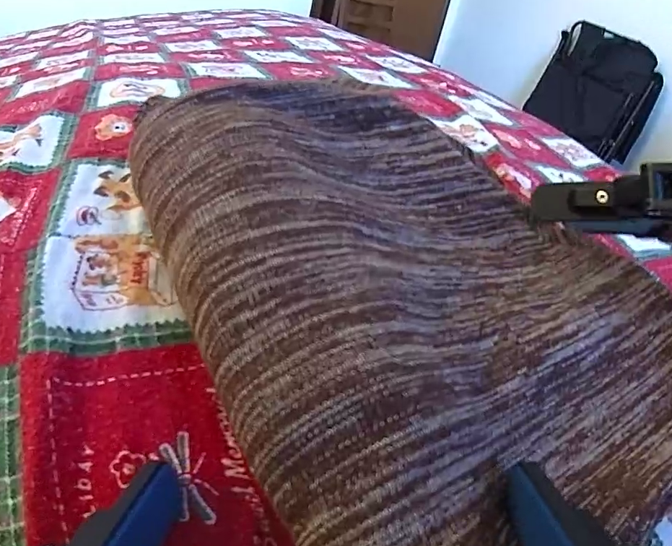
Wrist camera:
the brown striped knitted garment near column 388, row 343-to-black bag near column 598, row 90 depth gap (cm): 148.8
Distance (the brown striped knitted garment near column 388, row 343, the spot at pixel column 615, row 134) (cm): 195.9
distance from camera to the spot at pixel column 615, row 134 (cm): 154.8
